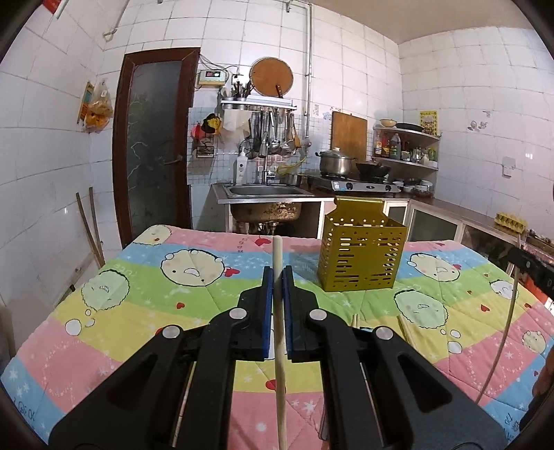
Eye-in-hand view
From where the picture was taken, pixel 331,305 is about 0.33 meters away.
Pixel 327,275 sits 0.37 meters from the camera.
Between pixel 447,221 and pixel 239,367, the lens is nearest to pixel 239,367.
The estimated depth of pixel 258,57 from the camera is 1.37 meters.
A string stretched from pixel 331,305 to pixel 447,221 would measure 1.48 meters.
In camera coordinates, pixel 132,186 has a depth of 1.37 meters.
